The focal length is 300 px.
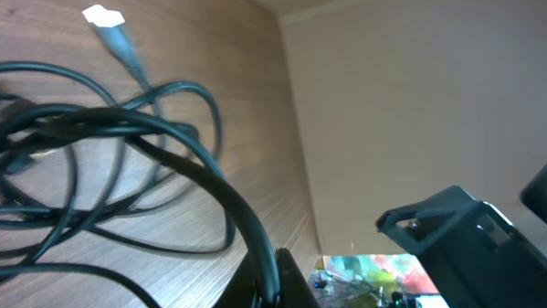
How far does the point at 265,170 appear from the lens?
0.683 m

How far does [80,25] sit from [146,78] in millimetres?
93

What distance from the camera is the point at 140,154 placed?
1.209 feet

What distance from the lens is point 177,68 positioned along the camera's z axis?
454 millimetres

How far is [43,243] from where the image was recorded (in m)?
0.253

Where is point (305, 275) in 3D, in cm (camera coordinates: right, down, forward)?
(9.1, 34.5, 83.8)

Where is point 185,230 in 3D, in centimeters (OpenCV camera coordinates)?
(-12.6, 11.0, 42.3)

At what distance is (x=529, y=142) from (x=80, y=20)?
95.9 cm

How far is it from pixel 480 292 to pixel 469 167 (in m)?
0.711

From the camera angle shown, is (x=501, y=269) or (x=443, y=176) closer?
(x=501, y=269)

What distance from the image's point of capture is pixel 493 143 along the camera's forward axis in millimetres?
766

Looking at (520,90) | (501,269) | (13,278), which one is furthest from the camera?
(520,90)

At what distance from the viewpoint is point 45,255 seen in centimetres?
25.9

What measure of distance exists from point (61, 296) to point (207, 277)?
21.9 cm

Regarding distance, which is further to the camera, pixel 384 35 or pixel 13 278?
pixel 384 35

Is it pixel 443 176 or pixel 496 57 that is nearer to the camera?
pixel 496 57

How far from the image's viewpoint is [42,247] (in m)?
0.251

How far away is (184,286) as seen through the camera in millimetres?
408

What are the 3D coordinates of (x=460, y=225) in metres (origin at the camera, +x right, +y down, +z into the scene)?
(0.143, 0.055, 0.225)

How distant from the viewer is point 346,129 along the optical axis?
886 mm

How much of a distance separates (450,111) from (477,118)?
0.066 m

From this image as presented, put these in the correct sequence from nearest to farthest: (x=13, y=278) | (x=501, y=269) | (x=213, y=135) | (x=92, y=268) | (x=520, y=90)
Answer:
(x=501, y=269), (x=13, y=278), (x=92, y=268), (x=213, y=135), (x=520, y=90)

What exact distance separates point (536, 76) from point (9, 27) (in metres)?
0.979
